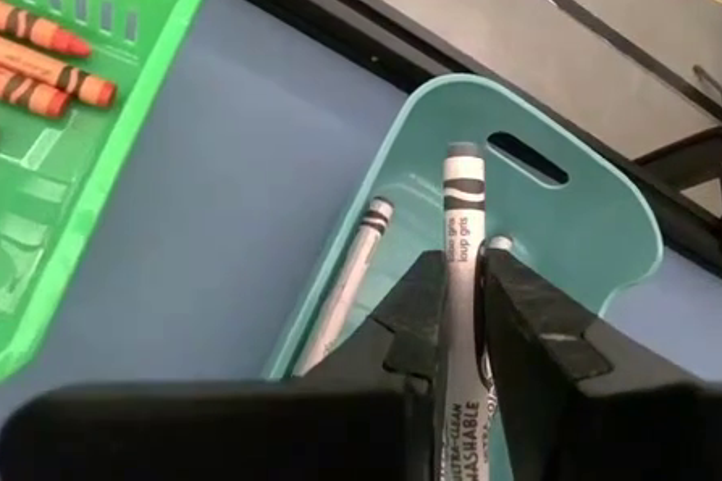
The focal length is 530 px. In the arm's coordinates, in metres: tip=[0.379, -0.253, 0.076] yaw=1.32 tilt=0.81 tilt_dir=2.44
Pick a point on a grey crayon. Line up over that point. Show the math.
Grey crayon: at (461, 207)
Going straight down, the gripper lands at: (350, 319)
Error right in the image ≈ -0.006 m, ignoring height (the point only appears right of the landing spot because of the viewpoint)
Error up in the image ≈ 0.012 m
Image right, in the arm's axes = (cos(yaw), sin(yaw)) = (cos(1.32), sin(1.32)) = (0.248, 0.969)
Image up, in the arm's axes = (-sin(yaw), cos(yaw)) = (-0.969, 0.248)
Move = error right × image right + error up × image up = -0.006 × (0.248, 0.969) + 0.012 × (-0.969, 0.248) = (-0.013, -0.003) m
New position = tip + move = (0.379, -0.253) + (-0.013, -0.003) = (0.366, -0.256) m
Length of the move = √((-0.013)² + (-0.003)²) = 0.013 m
Lined up before moving (within 0.02 m)? 0.013 < 0.02, so yes
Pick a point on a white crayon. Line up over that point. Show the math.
White crayon: at (357, 271)
Going straight down, the gripper lands at: (350, 319)
Error right in the image ≈ -0.016 m
Error up in the image ≈ 0.004 m
Image right, in the arm's axes = (cos(yaw), sin(yaw)) = (cos(1.32), sin(1.32)) = (0.248, 0.969)
Image up, in the arm's axes = (-sin(yaw), cos(yaw)) = (-0.969, 0.248)
Move = error right × image right + error up × image up = -0.016 × (0.248, 0.969) + 0.004 × (-0.969, 0.248) = (-0.008, -0.015) m
New position = tip + move = (0.379, -0.253) + (-0.008, -0.015) = (0.371, -0.268) m
Length of the move = √((-0.008)² + (-0.015)²) = 0.017 m
Lined up before moving (within 0.02 m)? 0.017 < 0.02, so yes
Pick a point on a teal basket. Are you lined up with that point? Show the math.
Teal basket: at (553, 223)
Going straight down, the gripper lands at: (350, 319)
Error right in the image ≈ 0.070 m
Error up in the image ≈ 0.037 m
Image right, in the arm's axes = (cos(yaw), sin(yaw)) = (cos(1.32), sin(1.32)) = (0.248, 0.969)
Image up, in the arm's axes = (-sin(yaw), cos(yaw)) = (-0.969, 0.248)
Move = error right × image right + error up × image up = 0.070 × (0.248, 0.969) + 0.037 × (-0.969, 0.248) = (-0.018, 0.077) m
New position = tip + move = (0.379, -0.253) + (-0.018, 0.077) = (0.361, -0.176) m
Length of the move = √((-0.018)² + 0.077²) = 0.079 m
Lined up (within 0.02 m)? 0.079 ≥ 0.02, so no
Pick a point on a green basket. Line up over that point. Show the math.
Green basket: at (50, 142)
Going straight down, the gripper lands at: (350, 319)
Error right in the image ≈ -0.095 m
Error up in the image ≈ 0.044 m
Image right, in the arm's axes = (cos(yaw), sin(yaw)) = (cos(1.32), sin(1.32)) = (0.248, 0.969)
Image up, in the arm's axes = (-sin(yaw), cos(yaw)) = (-0.969, 0.248)
Move = error right × image right + error up × image up = -0.095 × (0.248, 0.969) + 0.044 × (-0.969, 0.248) = (-0.066, -0.081) m
New position = tip + move = (0.379, -0.253) + (-0.066, -0.081) = (0.313, -0.334) m
Length of the move = √((-0.066)² + (-0.081)²) = 0.104 m
Lined up before moving (within 0.02 m)? 0.104 ≥ 0.02, so no
